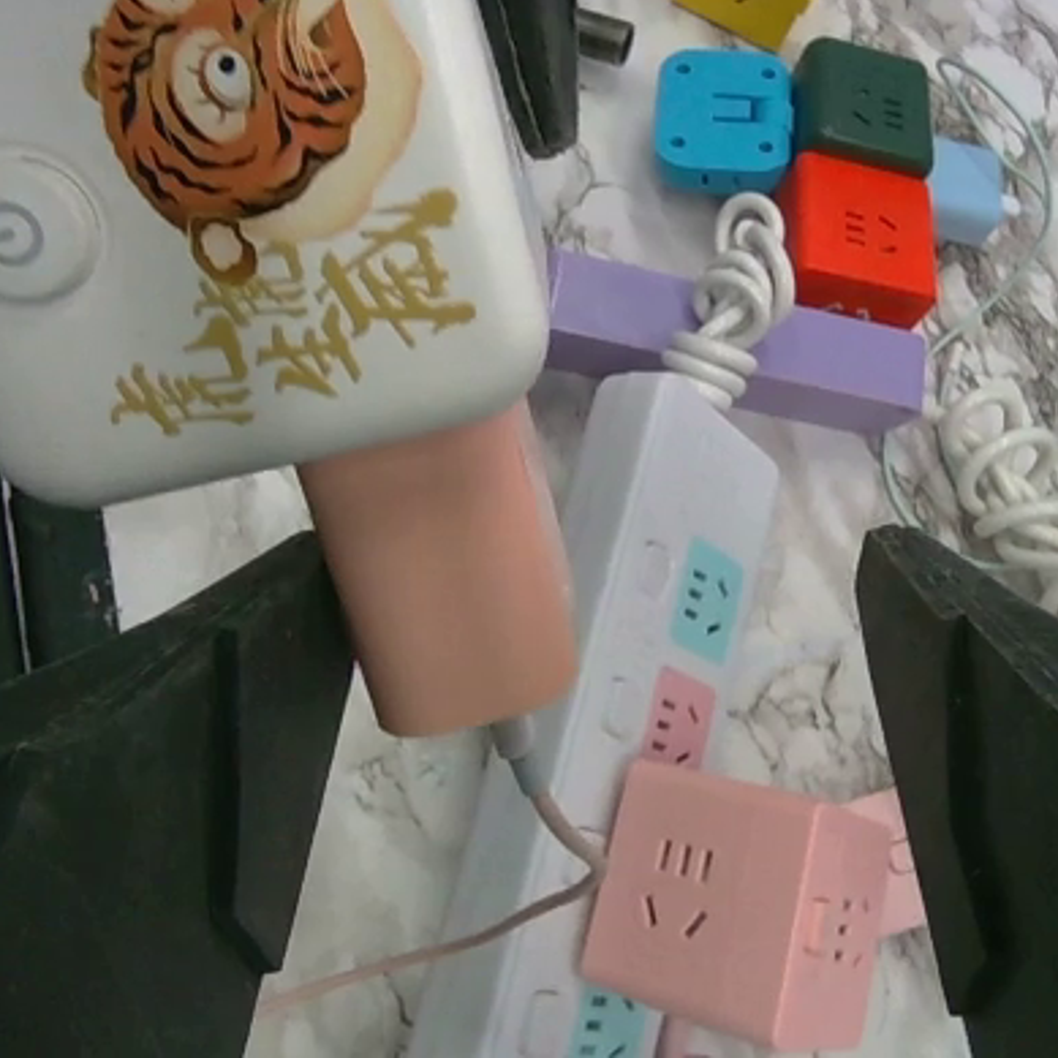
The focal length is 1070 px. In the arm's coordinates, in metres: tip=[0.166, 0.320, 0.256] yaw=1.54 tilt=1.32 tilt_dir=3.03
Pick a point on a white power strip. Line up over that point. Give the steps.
White power strip: at (664, 515)
Going straight down, the gripper lands at: (438, 765)
Gap right in the picture ≈ 0.057 m
Gap up in the picture ≈ 0.066 m
Picture right, in the arm's axes = (cos(yaw), sin(yaw)) = (cos(1.54), sin(1.54)) = (0.031, 1.000)
Picture up, in the arm's axes = (-sin(yaw), cos(yaw)) = (-1.000, 0.031)
Move = gap right * picture right + gap up * picture up = 0.057 * (0.031, 1.000) + 0.066 * (-1.000, 0.031) = (-0.064, 0.059) m
Goal = tip + move = (0.166, 0.320) + (-0.064, 0.059) = (0.102, 0.379) m
Distance to move = sqrt((-0.064)^2 + 0.059^2) = 0.087 m
Lined up to begin with (within 0.02 m)? 0.087 >= 0.02, so no
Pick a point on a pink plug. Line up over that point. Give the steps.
Pink plug: at (743, 893)
Going straight down, the gripper lands at: (438, 765)
Gap right in the picture ≈ 0.068 m
Gap up in the picture ≈ -0.042 m
Picture right, in the arm's axes = (cos(yaw), sin(yaw)) = (cos(1.54), sin(1.54)) = (0.031, 1.000)
Picture up, in the arm's axes = (-sin(yaw), cos(yaw)) = (-1.000, 0.031)
Move = gap right * picture right + gap up * picture up = 0.068 * (0.031, 1.000) + (-0.042) * (-1.000, 0.031) = (0.044, 0.067) m
Goal = tip + move = (0.166, 0.320) + (0.044, 0.067) = (0.210, 0.387) m
Distance to move = sqrt(0.044^2 + 0.067^2) = 0.080 m
Lined up to begin with (within 0.02 m)? 0.080 >= 0.02, so no
